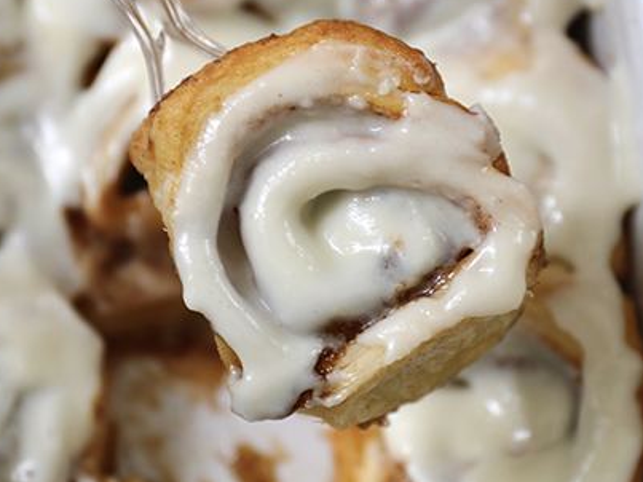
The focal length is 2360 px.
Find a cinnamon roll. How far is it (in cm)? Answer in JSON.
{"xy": [339, 222], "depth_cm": 39.9}
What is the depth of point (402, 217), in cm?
39.4
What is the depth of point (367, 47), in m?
0.40
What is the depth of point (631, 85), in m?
0.45
